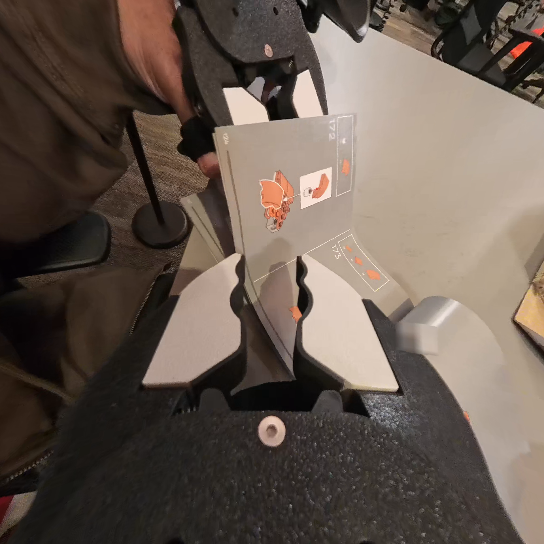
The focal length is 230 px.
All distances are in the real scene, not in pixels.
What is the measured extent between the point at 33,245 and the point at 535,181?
0.691m

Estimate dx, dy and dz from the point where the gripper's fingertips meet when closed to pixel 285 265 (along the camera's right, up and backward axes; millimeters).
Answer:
(11, -4, -39)

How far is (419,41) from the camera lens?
2.646 metres

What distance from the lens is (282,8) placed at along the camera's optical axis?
0.133 meters

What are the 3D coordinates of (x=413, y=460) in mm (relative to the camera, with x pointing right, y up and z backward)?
(28, -38, -46)

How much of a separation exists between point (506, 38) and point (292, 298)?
4.852 m

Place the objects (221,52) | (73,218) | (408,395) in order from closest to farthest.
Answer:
(408,395) < (221,52) < (73,218)

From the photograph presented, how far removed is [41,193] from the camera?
0.594 ft

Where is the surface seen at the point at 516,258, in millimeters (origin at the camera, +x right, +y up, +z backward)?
(296, 16, -277)

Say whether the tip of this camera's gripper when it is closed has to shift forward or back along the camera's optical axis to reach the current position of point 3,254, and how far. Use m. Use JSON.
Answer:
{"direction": "forward", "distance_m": 0.076}

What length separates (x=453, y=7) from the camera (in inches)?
111.98

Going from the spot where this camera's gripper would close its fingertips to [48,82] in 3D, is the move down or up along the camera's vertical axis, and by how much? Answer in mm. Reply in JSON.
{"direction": "up", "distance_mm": 106}

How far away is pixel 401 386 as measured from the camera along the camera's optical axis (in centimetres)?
6.3

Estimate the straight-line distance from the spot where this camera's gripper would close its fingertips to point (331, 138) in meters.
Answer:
0.098

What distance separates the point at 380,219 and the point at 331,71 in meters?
0.248

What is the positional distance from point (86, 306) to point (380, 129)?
445 millimetres

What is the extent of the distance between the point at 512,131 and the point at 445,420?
0.593m

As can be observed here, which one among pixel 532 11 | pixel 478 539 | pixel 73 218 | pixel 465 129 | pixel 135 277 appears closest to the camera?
pixel 478 539

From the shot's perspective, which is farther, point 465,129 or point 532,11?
point 532,11

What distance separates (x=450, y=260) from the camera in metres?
0.248

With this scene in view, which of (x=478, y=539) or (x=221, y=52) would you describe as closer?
(x=478, y=539)

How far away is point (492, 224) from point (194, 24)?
14.61 inches

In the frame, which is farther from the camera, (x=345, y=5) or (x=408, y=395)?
(x=345, y=5)

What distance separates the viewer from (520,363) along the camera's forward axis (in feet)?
0.723

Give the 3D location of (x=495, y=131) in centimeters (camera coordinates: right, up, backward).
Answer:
(38.2, 23.9, -38.9)

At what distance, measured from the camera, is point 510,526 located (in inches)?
1.64

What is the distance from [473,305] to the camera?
0.232 meters
